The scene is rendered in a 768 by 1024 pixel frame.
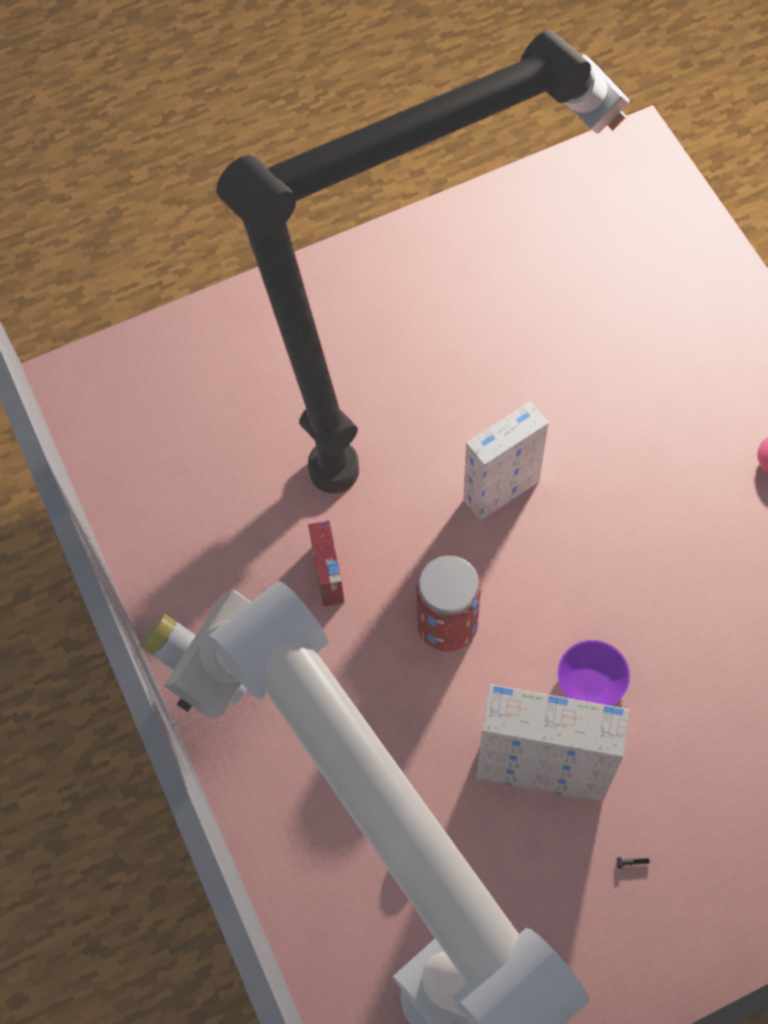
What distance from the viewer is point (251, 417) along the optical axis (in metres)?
2.054

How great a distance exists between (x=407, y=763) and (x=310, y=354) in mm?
533

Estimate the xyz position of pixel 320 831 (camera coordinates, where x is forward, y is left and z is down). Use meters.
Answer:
(1.811, 0.078, 0.392)

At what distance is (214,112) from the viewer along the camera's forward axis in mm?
3042

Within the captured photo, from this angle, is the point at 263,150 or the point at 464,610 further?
the point at 263,150

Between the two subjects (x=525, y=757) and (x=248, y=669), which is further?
(x=525, y=757)

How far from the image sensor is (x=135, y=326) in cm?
212.2

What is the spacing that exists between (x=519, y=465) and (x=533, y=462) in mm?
31

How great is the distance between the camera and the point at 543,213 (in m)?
2.184

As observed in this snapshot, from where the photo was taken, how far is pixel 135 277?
287.8 centimetres

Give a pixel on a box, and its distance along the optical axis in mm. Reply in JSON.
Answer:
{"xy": [326, 563], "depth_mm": 1878}

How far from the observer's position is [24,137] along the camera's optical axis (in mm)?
3028

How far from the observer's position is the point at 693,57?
10.065 feet

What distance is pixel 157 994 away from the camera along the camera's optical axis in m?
2.317

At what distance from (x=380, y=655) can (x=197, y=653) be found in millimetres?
493

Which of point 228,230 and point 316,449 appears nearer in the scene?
point 316,449

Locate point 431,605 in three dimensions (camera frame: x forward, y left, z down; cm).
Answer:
(177.9, -5.7, 11.3)

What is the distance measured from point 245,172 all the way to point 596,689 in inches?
32.76
